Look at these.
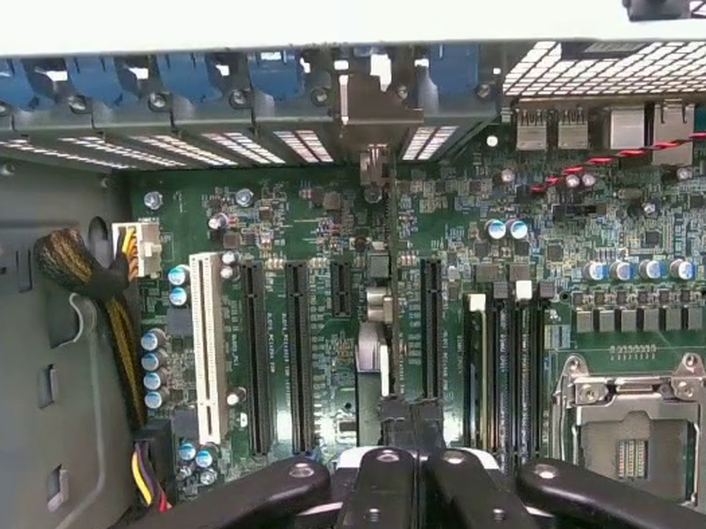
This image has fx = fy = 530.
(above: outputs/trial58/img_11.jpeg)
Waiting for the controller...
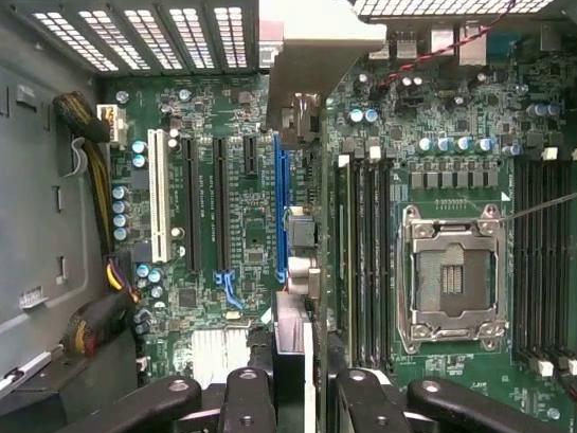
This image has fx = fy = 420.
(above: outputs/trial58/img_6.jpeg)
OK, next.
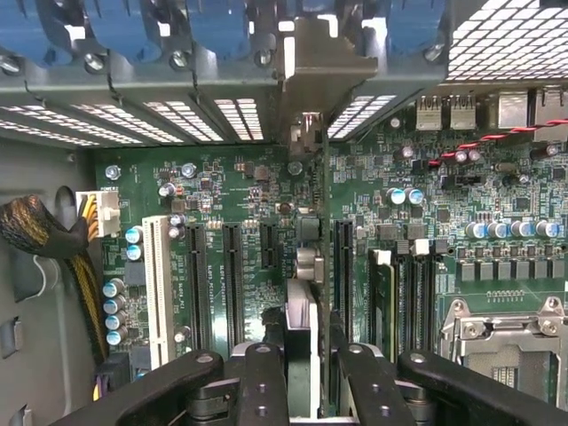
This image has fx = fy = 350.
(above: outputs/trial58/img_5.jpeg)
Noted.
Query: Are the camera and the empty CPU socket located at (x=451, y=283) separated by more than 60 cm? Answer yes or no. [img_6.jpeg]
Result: No.
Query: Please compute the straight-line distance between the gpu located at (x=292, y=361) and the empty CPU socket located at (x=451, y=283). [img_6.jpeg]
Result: 20.0 cm.
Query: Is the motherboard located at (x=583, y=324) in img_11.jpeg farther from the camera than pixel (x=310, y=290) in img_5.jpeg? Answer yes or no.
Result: Yes.
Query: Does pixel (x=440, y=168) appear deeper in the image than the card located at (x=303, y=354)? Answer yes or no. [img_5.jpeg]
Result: Yes.
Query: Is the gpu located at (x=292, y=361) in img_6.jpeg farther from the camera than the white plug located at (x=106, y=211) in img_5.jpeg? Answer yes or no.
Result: No.
